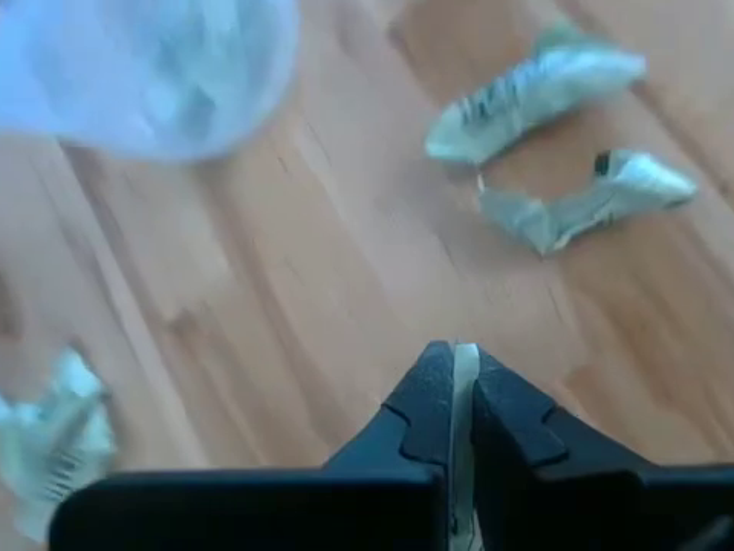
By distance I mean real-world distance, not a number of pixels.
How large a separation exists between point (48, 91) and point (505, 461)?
24.6 cm

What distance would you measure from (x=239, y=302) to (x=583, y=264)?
0.113 metres

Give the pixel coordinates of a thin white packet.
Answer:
(462, 401)

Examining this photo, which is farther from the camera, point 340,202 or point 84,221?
point 84,221

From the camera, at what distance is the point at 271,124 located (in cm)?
17.6

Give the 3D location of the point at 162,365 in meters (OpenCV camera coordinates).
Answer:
(-0.074, 0.033, 0.189)

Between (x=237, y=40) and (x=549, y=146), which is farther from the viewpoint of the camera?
(x=237, y=40)

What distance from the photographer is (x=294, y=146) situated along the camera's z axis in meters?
0.171

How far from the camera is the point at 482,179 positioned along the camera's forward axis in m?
0.142

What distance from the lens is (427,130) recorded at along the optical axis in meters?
0.151

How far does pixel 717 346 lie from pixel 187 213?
0.571 ft

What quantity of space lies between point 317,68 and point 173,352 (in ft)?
0.370

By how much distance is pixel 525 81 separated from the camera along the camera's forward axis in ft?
0.423

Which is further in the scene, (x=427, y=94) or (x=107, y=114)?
(x=107, y=114)

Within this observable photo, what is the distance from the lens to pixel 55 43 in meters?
0.226

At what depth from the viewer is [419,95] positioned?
0.152 meters

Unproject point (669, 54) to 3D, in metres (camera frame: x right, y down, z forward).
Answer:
(0.080, -0.058, 0.123)

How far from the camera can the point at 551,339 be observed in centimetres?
13.1
